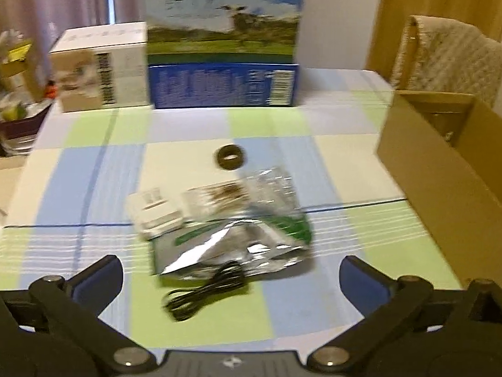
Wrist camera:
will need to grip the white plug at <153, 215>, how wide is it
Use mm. 53 mm
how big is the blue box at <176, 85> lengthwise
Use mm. 281 mm
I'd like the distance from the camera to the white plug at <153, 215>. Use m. 0.409 m
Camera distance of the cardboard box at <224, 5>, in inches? 20.4 in
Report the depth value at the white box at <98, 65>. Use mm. 561 mm
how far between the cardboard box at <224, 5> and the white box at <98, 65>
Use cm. 24.8 cm
